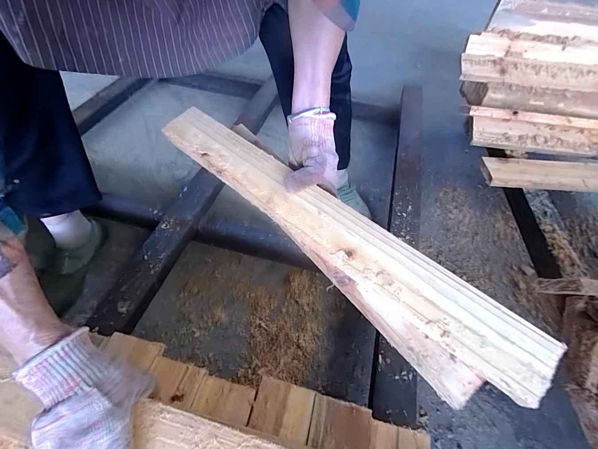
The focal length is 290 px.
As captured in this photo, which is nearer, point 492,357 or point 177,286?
point 492,357

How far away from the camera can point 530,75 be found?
0.73 meters

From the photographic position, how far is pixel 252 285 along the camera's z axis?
62.7cm

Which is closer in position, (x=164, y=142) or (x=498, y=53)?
(x=498, y=53)

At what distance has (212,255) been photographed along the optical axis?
2.207 feet

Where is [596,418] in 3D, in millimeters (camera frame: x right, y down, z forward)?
(351, 229, 342)

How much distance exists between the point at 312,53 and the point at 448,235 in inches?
22.16

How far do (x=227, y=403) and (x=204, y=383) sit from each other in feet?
0.13

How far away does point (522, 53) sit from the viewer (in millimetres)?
744

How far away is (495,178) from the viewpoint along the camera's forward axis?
0.60 m

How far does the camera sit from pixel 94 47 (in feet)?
1.27

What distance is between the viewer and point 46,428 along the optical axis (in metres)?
0.27

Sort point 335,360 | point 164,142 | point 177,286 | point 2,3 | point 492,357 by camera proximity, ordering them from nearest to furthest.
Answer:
point 492,357 → point 2,3 → point 335,360 → point 177,286 → point 164,142

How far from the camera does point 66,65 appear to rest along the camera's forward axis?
14.54 inches

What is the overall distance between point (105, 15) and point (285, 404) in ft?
1.83

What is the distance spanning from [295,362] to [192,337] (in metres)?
0.20

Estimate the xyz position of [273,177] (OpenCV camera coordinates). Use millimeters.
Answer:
(-36, -68, 416)

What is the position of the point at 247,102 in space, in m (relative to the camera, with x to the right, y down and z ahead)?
(-0.188, -0.448, 1.067)

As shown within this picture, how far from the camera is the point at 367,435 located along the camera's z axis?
13.59 inches

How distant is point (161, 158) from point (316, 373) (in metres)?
0.72

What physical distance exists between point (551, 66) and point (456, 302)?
31.22 inches

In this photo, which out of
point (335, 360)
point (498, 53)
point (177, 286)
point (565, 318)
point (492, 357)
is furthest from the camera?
point (498, 53)
